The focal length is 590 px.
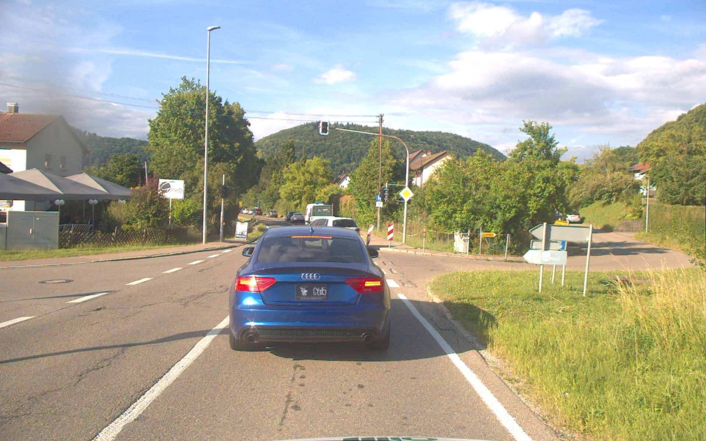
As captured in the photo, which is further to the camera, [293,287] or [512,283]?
[512,283]

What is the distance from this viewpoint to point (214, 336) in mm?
7514

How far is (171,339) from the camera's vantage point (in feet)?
24.3

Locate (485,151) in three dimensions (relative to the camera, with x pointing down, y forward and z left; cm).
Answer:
(-319, 3037, -647)

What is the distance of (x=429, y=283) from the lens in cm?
1321

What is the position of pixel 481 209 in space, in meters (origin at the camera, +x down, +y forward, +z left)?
(-0.34, 29.09, -6.02)

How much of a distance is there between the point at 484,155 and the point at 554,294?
1819 centimetres

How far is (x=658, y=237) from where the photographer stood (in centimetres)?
4207

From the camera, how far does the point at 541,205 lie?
28.5m

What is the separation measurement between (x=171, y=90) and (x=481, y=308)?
244 ft

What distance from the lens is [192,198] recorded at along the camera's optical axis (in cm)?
4796

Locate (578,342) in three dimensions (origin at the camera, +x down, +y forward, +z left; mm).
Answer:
(1345, 6661, -2471)

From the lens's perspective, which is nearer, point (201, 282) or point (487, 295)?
point (487, 295)

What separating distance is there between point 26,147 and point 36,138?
4.40 feet

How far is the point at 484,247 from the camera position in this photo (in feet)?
95.2

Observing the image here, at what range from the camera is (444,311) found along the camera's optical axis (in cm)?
989

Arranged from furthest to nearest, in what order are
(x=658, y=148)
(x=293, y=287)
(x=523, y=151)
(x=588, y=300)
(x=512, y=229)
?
1. (x=658, y=148)
2. (x=523, y=151)
3. (x=512, y=229)
4. (x=588, y=300)
5. (x=293, y=287)

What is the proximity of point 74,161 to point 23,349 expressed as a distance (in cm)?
5403

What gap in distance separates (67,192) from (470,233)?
20701 mm

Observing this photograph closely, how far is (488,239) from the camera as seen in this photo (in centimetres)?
2953

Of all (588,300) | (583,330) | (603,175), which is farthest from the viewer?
(603,175)

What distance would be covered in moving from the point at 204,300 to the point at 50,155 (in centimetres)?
4829

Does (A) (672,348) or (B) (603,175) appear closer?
(A) (672,348)
